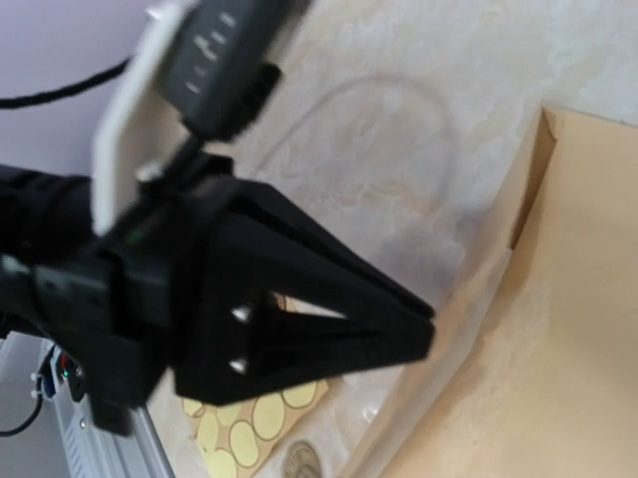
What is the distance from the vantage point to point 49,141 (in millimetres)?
605

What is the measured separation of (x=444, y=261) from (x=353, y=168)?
86mm

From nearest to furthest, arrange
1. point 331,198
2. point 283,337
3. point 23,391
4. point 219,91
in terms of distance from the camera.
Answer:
point 219,91 < point 283,337 < point 331,198 < point 23,391

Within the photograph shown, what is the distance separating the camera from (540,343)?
18.6 cm

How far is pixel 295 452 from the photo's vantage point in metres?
0.25

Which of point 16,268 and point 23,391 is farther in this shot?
point 23,391

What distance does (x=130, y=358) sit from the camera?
0.14m

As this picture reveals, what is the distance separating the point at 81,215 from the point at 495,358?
16.5 centimetres

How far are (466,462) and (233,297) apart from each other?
12.0 centimetres

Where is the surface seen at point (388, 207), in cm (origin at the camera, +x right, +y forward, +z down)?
(3.8, 26.1, -1.6)

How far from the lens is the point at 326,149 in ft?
1.01

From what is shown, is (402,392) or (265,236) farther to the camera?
(402,392)

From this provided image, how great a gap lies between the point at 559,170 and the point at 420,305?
0.295ft

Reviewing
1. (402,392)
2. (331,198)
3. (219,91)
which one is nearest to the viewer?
(219,91)

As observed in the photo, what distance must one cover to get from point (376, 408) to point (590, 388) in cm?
9.7

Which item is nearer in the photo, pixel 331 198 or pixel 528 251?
pixel 528 251

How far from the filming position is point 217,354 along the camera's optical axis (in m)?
0.16

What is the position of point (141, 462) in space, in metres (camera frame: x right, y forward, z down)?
(-0.128, 0.349, 0.166)

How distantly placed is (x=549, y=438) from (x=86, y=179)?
7.79 inches

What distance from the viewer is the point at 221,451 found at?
0.29m

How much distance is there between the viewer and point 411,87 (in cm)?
27.5

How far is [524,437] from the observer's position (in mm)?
178

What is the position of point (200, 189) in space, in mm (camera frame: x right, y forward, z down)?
(-39, 172, -17)
